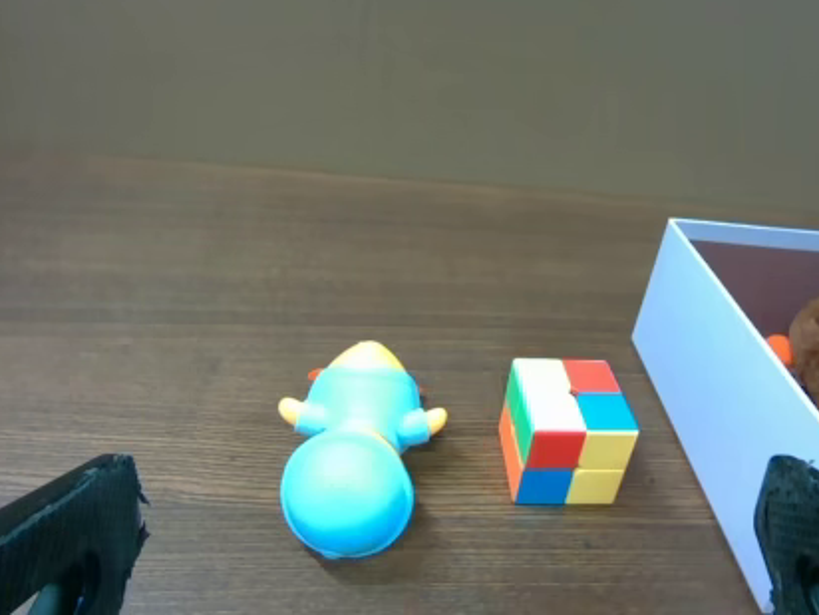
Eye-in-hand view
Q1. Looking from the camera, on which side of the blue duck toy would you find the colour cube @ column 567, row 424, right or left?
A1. right

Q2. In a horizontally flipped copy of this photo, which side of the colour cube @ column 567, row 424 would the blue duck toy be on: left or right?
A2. right

